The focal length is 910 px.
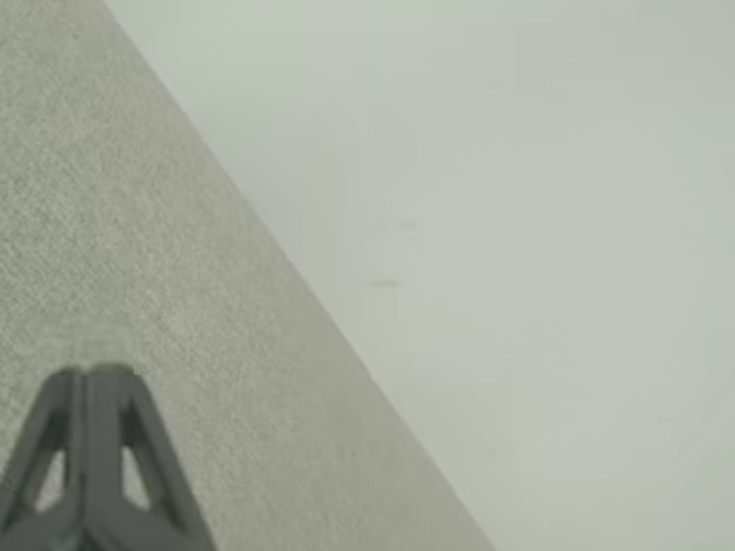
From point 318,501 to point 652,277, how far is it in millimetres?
395

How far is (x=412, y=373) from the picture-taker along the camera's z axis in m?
0.73

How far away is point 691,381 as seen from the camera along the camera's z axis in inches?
29.63

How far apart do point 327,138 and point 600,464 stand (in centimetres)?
35.4

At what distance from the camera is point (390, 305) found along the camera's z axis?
69.9 cm

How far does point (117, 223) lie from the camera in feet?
1.12

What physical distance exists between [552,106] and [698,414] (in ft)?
0.91

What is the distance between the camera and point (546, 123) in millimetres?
647

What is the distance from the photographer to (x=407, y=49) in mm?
615

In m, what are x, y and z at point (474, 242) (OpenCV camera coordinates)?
(0.070, -0.022, 0.683)

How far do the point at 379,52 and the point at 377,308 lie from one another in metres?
0.19

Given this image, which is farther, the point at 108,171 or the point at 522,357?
the point at 522,357

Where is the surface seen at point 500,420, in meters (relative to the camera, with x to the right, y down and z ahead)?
(0.100, 0.114, 0.757)

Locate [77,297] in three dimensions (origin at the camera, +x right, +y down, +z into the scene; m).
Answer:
(-0.092, 0.006, 0.283)

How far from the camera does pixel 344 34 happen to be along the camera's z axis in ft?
1.99

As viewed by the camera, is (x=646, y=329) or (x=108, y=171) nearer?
(x=108, y=171)

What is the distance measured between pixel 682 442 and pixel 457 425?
167 mm

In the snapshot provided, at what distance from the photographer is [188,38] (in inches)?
23.34

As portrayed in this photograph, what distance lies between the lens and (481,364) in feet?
2.40

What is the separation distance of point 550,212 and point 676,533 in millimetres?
322
